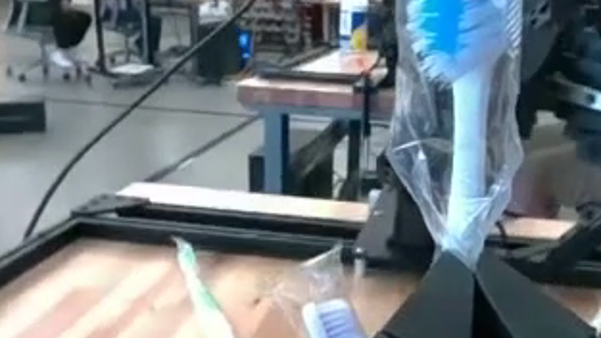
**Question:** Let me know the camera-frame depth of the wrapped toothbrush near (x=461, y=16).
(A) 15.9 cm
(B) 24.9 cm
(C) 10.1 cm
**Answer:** (C)

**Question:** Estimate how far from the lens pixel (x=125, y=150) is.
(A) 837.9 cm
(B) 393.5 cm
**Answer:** (B)

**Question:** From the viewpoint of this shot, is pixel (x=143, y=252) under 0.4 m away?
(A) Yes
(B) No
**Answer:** (B)

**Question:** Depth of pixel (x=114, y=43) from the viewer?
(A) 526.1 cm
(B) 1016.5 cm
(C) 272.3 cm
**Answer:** (A)

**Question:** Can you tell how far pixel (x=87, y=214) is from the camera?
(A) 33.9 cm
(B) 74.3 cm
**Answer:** (B)

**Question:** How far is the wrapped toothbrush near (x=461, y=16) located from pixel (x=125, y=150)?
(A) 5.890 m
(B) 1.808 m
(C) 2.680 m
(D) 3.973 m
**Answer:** (D)

